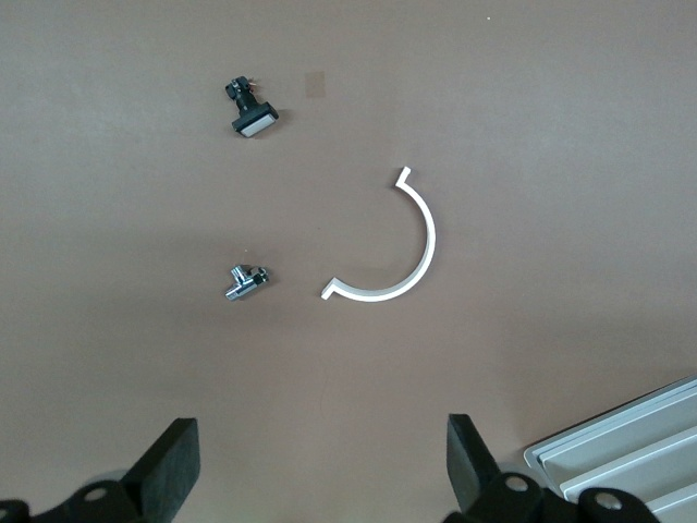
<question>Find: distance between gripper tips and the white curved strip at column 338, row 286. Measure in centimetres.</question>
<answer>37.7 centimetres</answer>
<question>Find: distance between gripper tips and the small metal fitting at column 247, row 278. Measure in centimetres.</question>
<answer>39.6 centimetres</answer>
